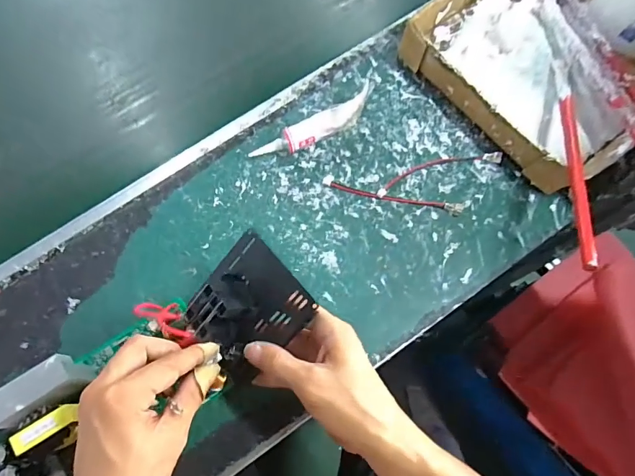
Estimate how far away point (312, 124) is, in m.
0.388
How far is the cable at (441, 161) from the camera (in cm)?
40.2
